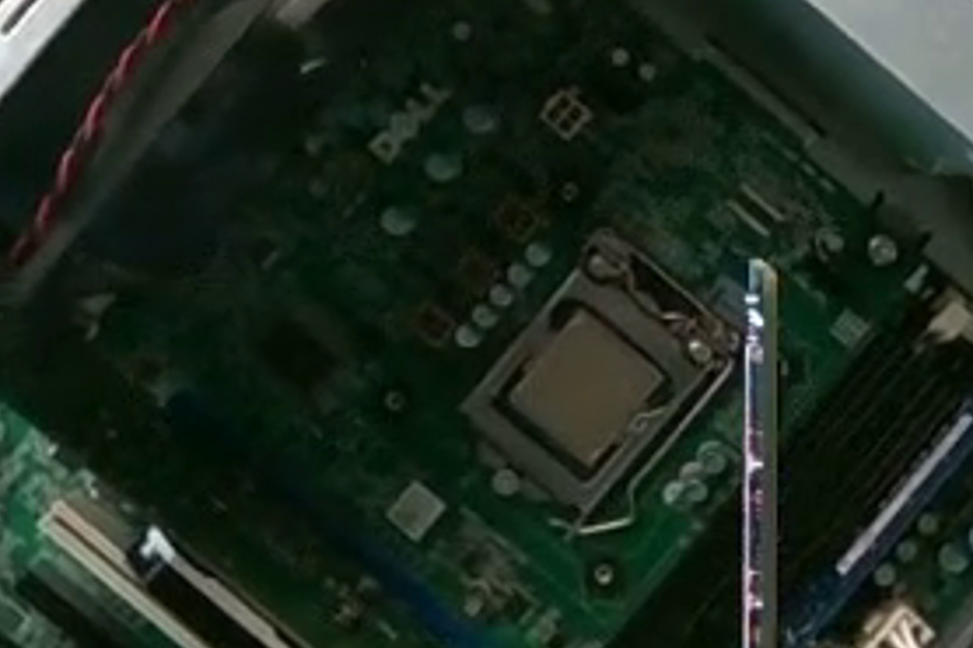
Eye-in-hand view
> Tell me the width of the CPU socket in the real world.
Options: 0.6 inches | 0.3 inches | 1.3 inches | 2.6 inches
2.6 inches
